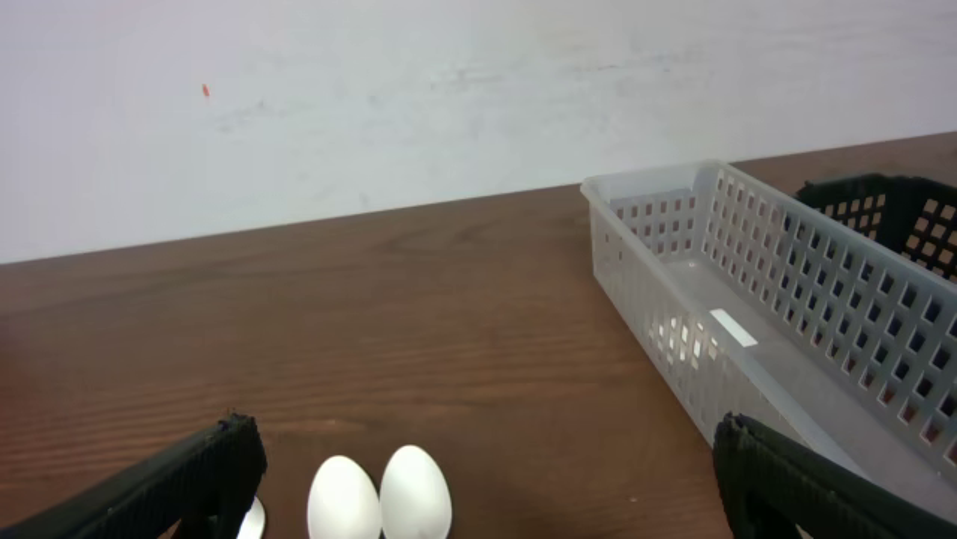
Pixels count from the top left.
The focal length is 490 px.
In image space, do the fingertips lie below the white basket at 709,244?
Yes.
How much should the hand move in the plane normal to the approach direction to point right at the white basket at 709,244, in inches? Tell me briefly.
It's 7.7in right and 3.8in down in the gripper's frame.
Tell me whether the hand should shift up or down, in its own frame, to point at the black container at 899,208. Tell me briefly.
Move the gripper down.
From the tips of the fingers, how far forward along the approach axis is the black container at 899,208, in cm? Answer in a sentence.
In the gripper's forward direction, the gap from the tips to the black container at 899,208 measures 29.3cm.
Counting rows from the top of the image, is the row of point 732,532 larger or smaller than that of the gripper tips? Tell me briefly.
The row number is larger for point 732,532.
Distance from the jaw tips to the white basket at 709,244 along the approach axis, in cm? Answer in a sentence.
Measured along the approach axis, the fingertips are short of the white basket at 709,244 by 32.4cm.
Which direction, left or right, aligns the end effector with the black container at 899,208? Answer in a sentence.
The lateral correction needed for the black container at 899,208 is to the right.
